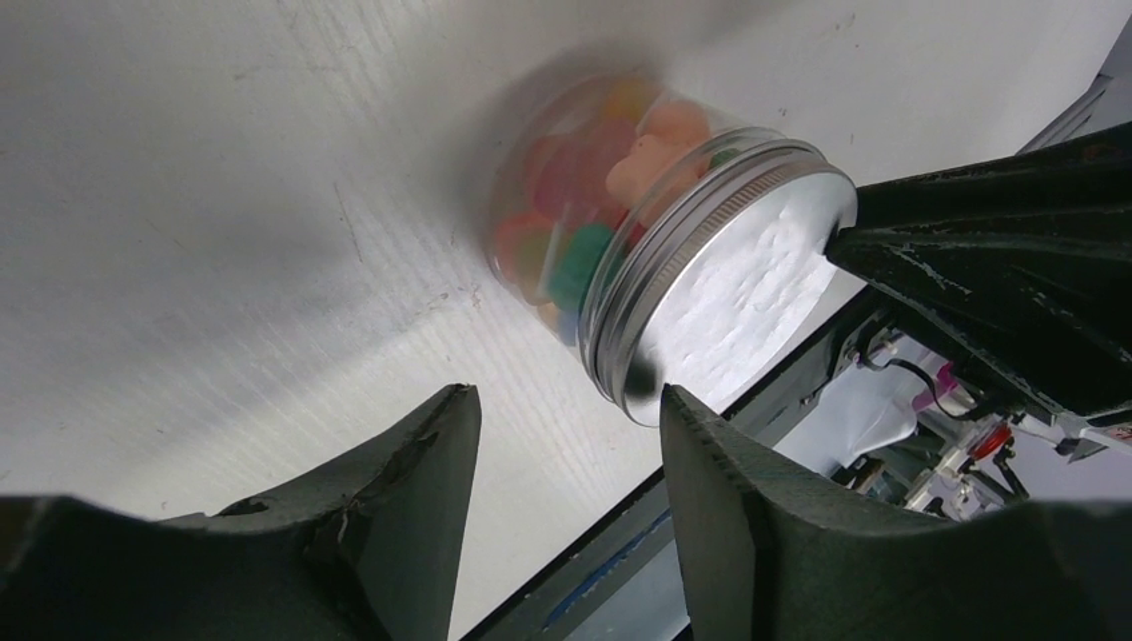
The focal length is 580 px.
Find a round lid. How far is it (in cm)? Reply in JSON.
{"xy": [717, 290], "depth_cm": 13.7}
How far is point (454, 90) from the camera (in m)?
0.139
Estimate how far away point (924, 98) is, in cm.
31.1
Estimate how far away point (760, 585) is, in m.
0.068
